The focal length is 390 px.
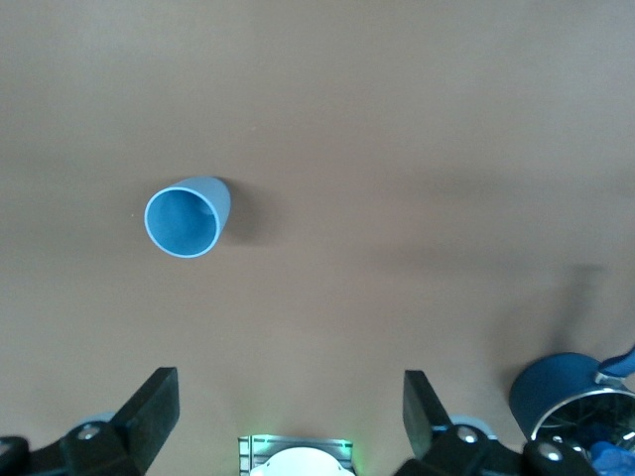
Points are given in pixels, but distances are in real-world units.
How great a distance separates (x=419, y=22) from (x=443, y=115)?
10.5 cm

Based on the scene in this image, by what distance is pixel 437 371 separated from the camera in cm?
60.0

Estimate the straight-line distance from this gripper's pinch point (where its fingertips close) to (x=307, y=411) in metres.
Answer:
0.522

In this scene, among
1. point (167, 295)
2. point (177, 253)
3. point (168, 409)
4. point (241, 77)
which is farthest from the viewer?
point (167, 295)

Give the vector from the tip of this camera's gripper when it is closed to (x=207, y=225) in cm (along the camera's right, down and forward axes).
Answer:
(-13.0, -7.7, 31.8)

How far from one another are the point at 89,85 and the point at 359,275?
410 mm

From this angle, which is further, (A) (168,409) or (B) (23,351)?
(B) (23,351)

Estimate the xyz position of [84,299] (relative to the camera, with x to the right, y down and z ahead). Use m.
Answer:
(-0.345, 0.089, 0.559)

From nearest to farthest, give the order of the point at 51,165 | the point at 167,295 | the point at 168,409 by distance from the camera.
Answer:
1. the point at 168,409
2. the point at 51,165
3. the point at 167,295

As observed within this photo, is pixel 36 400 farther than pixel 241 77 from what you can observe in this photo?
Yes

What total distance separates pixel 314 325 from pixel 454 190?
275mm

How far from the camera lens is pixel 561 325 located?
1.854 ft

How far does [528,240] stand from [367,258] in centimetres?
21.7

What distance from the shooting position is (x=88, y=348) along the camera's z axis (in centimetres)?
59.3

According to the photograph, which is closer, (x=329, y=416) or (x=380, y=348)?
(x=380, y=348)

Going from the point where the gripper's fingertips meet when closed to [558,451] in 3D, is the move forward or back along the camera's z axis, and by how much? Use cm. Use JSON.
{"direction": "back", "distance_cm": 7.0}

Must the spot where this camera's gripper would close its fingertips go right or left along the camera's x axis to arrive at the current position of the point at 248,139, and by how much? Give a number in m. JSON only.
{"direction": "left", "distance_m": 0.077}

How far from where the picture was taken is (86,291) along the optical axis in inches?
21.80

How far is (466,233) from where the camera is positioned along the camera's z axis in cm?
51.2

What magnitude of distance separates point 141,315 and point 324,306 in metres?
0.273

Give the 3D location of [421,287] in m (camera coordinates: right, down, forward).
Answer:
(0.143, 0.067, 0.543)

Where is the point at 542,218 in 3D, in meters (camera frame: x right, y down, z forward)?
(0.293, -0.028, 0.502)

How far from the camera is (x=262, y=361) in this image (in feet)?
1.959

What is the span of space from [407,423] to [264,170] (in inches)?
15.31

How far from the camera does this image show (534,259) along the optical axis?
0.525 m

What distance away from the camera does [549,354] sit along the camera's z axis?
58.5 cm

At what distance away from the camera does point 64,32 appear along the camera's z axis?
427mm
